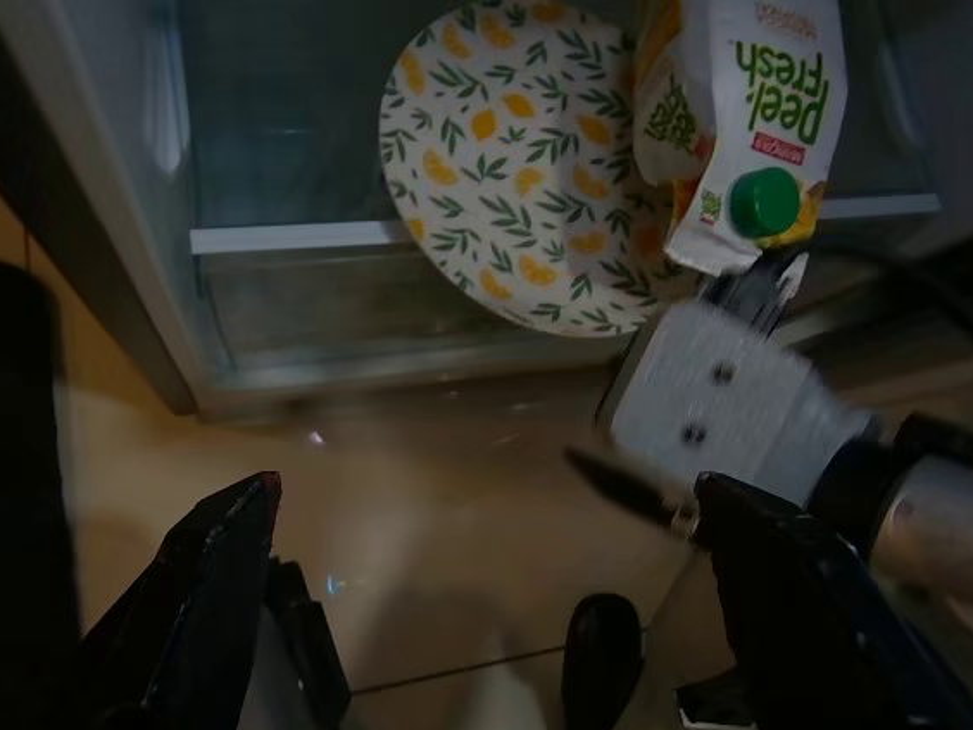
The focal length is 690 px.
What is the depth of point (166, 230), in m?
0.219
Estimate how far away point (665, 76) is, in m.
0.247
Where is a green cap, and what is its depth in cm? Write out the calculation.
Location: (765, 206)
Edges: (765, 169), (765, 235)
Span in the image = 235 - 169 = 66 px
Physical span ~ 2.1 cm
Distance from the camera = focal length * physical span / span in the image = 690 * 2.1 / 66 = 22.0 cm
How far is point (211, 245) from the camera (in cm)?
24.7
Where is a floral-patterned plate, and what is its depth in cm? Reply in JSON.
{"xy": [514, 182], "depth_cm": 26.9}
